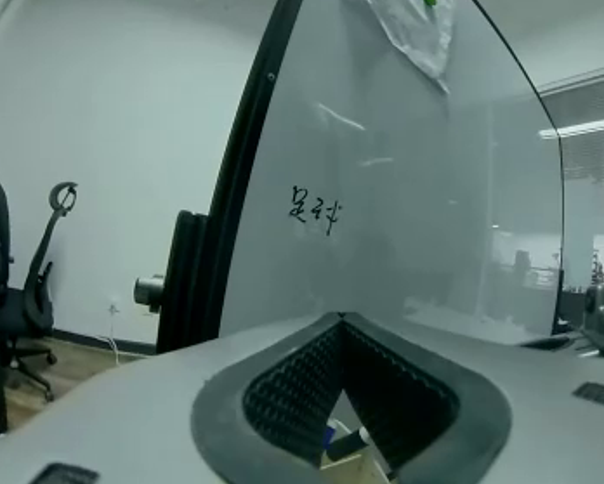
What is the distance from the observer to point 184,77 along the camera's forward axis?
69.17 inches

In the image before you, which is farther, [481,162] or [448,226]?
[481,162]

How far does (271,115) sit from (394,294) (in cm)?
20.9

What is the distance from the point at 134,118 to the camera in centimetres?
164.6

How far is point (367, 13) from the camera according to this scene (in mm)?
208

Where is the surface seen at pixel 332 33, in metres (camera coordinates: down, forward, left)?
(-0.193, 0.194, -0.023)

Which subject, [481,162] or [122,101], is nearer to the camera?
[481,162]

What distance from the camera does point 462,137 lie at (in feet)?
1.016

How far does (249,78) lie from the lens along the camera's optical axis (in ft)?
0.567

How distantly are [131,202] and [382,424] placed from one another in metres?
2.088

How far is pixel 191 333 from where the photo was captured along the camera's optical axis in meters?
0.171

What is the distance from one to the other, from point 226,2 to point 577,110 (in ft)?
10.174

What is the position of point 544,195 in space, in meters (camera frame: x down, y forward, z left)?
(-0.105, 0.565, -0.703)

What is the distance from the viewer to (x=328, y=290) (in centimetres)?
22.4

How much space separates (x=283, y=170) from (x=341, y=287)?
0.364ft

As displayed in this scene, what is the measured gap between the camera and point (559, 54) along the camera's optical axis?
1079 mm

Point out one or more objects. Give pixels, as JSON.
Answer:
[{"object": "box", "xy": [356, 472]}]
